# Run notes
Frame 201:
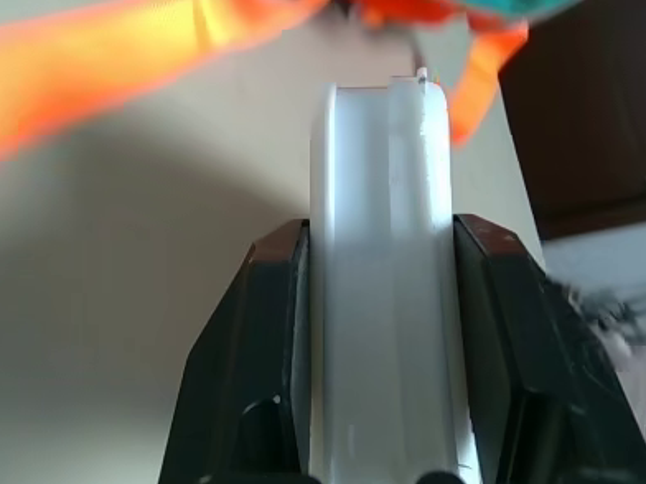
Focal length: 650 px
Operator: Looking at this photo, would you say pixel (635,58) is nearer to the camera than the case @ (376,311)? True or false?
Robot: false
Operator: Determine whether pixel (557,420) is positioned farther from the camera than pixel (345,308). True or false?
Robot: false
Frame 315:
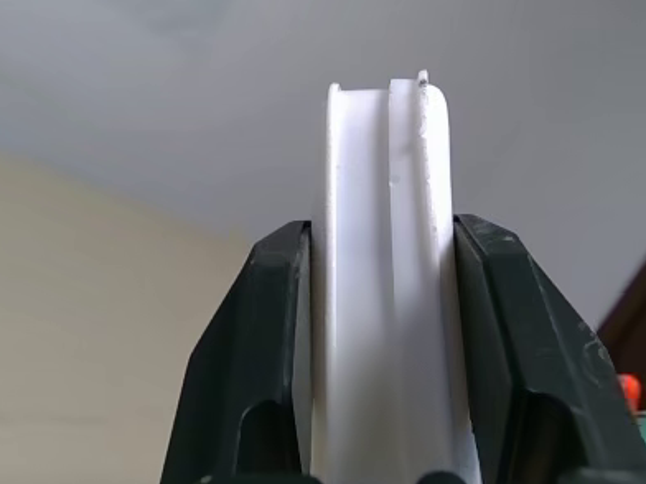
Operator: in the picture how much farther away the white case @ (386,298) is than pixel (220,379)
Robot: 0.023 metres
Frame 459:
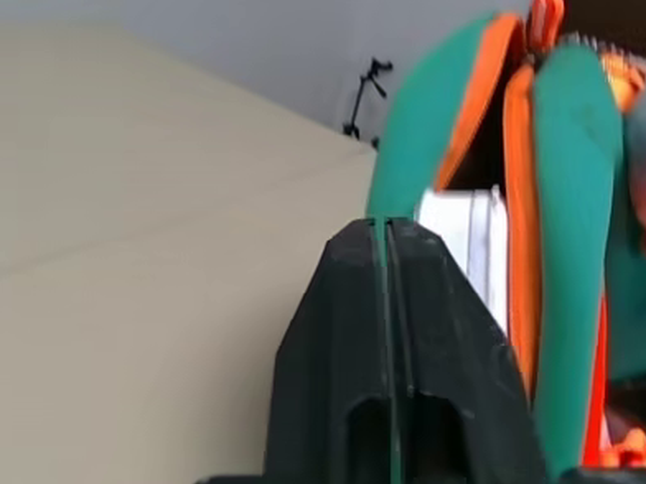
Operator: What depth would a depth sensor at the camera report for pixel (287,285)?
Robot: 0.520 metres
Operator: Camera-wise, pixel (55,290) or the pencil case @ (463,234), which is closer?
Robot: the pencil case @ (463,234)
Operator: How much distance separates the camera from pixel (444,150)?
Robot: 0.205 metres
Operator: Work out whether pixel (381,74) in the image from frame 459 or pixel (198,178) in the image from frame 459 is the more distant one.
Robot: pixel (381,74) in the image from frame 459
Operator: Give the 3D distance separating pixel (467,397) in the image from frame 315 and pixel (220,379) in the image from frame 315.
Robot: 0.039 metres
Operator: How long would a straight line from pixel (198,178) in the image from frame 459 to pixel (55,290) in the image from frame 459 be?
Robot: 0.240 metres
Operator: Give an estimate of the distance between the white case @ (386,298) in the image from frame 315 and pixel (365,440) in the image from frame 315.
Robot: 0.022 metres
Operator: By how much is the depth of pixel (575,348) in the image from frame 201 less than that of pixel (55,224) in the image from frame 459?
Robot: 0.420 metres
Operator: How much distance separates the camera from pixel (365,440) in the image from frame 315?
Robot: 0.103 metres
